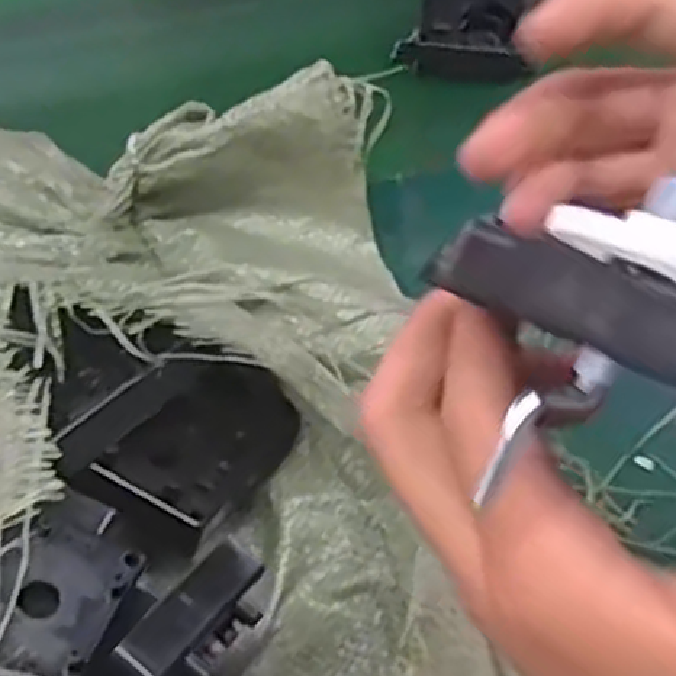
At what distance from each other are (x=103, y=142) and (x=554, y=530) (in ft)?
1.57

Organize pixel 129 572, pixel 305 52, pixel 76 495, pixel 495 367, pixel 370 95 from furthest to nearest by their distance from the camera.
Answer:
pixel 305 52, pixel 370 95, pixel 76 495, pixel 129 572, pixel 495 367

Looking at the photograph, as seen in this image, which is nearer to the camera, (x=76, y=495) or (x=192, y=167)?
(x=76, y=495)

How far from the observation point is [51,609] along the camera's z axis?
0.32 m

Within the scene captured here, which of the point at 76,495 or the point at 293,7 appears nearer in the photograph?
the point at 76,495

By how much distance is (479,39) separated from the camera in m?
0.64

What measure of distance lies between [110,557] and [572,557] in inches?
6.57

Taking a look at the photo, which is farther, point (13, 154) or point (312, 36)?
point (312, 36)

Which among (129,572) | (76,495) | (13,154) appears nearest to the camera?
(129,572)

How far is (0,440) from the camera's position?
1.120 feet

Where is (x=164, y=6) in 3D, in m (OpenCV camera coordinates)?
(-0.117, -0.223, 0.691)

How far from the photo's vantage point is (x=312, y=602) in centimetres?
40.4

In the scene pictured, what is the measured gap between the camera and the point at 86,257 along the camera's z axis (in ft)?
1.39

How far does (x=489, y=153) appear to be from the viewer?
295 millimetres

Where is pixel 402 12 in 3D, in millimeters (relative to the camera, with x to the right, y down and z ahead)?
(40, -203, 647)

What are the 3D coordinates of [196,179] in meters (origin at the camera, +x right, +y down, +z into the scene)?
(-0.061, -0.068, 0.441)

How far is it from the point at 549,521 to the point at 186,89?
0.49 metres

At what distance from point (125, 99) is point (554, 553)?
503 mm

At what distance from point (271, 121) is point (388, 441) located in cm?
22.6

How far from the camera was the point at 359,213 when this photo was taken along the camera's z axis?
497 millimetres

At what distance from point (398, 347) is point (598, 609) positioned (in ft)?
0.25

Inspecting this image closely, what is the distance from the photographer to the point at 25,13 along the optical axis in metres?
0.69

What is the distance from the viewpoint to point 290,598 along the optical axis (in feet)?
1.33
